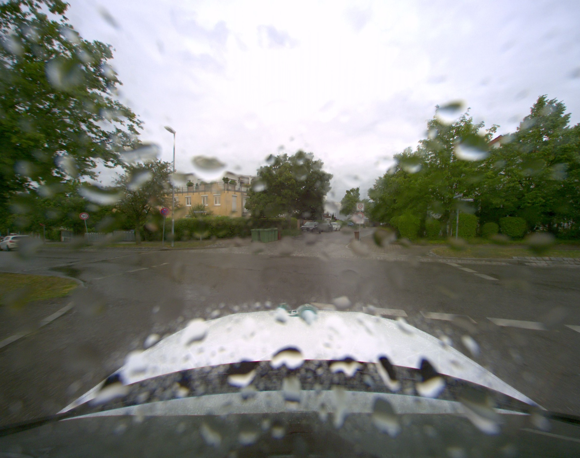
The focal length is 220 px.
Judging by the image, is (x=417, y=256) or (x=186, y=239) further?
(x=186, y=239)

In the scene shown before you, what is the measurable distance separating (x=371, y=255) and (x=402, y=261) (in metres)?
2.04

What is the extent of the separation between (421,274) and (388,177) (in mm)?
19137

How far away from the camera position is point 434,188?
1610cm

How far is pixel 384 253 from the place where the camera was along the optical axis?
1169 cm

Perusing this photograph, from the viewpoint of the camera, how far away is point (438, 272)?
7.04m

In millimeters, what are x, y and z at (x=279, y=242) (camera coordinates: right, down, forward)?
(-1138, 1211, 17435)

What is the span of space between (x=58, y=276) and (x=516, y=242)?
2305 centimetres

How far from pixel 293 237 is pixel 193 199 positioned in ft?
56.2

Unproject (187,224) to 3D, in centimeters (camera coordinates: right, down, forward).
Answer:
(-1063, -29, 2167)

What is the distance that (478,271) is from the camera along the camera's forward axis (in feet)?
23.4

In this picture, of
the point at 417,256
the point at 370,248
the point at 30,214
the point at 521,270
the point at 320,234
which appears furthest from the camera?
the point at 320,234

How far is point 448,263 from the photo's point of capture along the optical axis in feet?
28.3

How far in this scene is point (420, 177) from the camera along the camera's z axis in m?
19.6

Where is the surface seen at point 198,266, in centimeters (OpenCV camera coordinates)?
(-384, 152, 871)

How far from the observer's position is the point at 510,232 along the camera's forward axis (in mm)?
14452

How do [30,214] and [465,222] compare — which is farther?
[465,222]

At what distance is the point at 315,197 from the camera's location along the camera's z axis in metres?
22.9

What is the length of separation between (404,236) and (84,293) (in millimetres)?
18596

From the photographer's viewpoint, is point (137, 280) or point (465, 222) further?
point (465, 222)

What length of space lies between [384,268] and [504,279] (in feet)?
10.5

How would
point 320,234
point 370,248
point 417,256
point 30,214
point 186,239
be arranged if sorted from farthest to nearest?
point 320,234
point 186,239
point 370,248
point 417,256
point 30,214

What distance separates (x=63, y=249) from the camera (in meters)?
19.8
